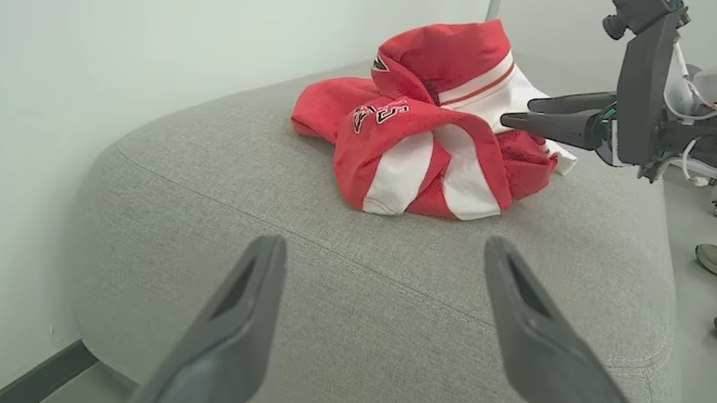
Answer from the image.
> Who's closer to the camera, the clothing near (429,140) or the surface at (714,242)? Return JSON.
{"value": "clothing near (429,140)"}
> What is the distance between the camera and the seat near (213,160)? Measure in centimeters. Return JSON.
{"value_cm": 45.6}
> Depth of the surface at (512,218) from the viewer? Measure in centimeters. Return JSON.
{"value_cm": 42.5}
